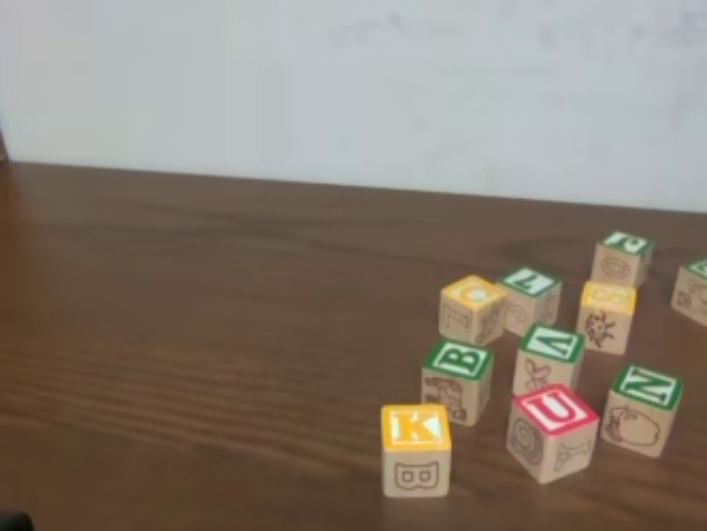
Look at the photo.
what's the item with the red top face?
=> It's a wooden alphabet block with the letter U on top.
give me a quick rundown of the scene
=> A group of wooden alphabet blocks sits on the right side of a dark brown wood-grain surface, with the left side mostly clear. The blocks have yellow, green or red trim on their tops and outlined pictures or characters on their sides. A plain pale wall is behind them.
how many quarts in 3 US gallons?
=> There are 12 quarts in 3 US gallons.
In this image, which is closer: the spot at pixel (556, 218) or the spot at pixel (184, 374)?
=> spot at pixel (184, 374)
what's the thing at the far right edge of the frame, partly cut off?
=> It's a wooden toy block with a green-trimmed top.
depth from camera for the white wall located at (533, 30)
(Unit: millimeters) A rough figure will do. Just the number.
=> 547
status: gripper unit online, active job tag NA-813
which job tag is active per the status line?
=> The active job tag is NA-813.
In terms of distance from the camera, by what margin does the spot at pixel (341, 374) exceed the spot at pixel (322, 476) (millimeters)? A rough figure will do. Just the number.
=> 71
